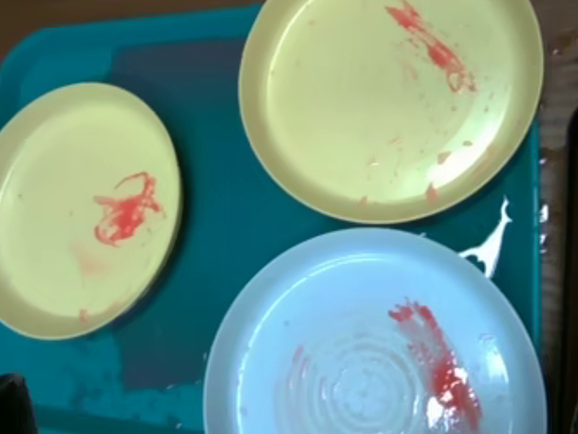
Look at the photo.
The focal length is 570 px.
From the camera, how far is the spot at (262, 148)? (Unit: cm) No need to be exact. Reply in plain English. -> The distance from the camera to the spot at (262, 148) is 37 cm.
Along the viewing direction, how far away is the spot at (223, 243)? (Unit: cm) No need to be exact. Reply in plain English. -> The photo places the spot at (223, 243) at a depth of 38 cm.
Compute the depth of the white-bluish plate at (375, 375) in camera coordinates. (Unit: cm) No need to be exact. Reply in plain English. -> Seen from the camera, the white-bluish plate at (375, 375) lies at a depth of 32 cm.
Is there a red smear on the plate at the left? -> Yes, there is.
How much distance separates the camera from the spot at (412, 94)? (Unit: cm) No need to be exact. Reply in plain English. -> In this image, the depth of the spot at (412, 94) is roughly 35 cm.
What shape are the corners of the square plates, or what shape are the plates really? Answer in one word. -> Round
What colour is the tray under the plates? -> The tray is teal.
